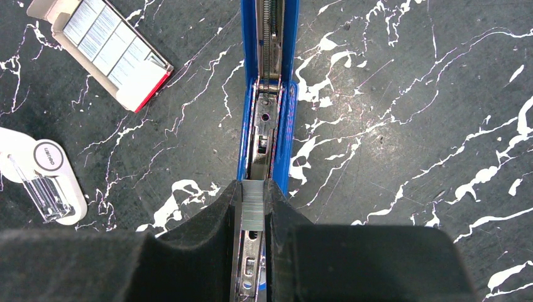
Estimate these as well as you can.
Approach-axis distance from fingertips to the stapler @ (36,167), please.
Approximately 2.8 cm
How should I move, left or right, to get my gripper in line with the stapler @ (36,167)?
Left
